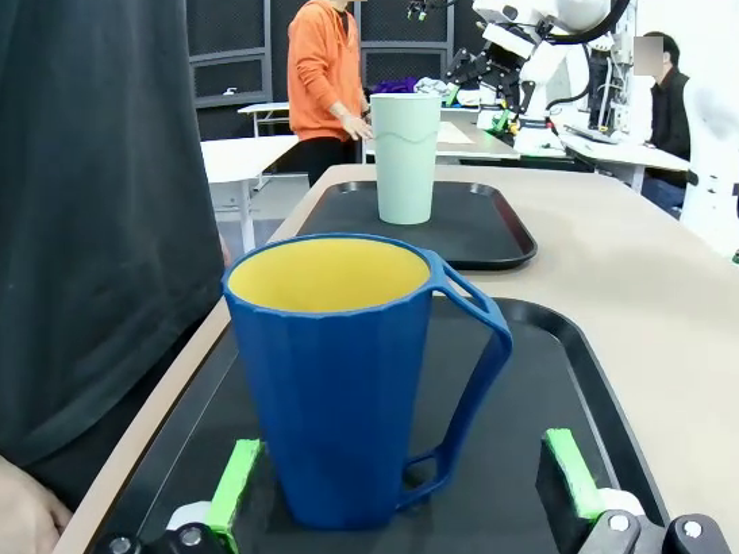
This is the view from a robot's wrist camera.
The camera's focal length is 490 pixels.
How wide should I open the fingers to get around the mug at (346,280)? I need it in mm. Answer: Maybe 97 millimeters.
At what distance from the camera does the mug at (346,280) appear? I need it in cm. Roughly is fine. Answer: About 20 centimeters from the camera.
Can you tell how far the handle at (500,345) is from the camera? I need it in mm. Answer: 182 millimeters or so.
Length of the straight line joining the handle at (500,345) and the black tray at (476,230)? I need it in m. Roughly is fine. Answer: ~0.42 meters
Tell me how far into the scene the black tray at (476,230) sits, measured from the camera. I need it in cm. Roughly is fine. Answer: Depth: 58 centimeters.
